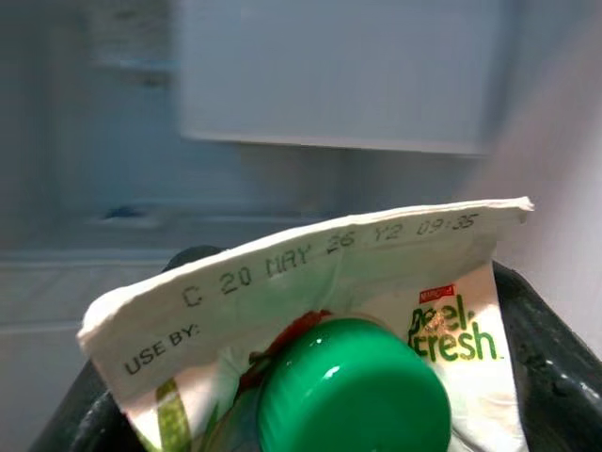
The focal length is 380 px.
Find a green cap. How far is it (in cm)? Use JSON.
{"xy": [352, 385], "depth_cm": 5.7}
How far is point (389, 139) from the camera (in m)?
0.192
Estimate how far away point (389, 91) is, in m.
0.182
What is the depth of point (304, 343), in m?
0.062
